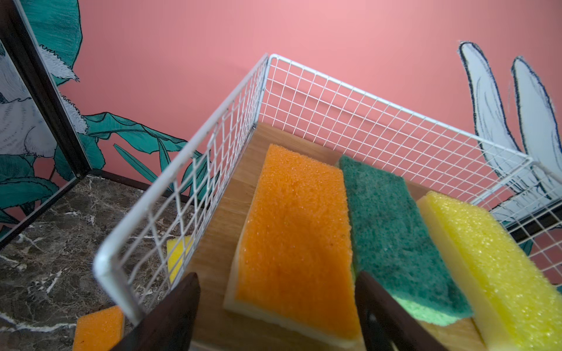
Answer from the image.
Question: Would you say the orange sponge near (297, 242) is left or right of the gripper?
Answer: right

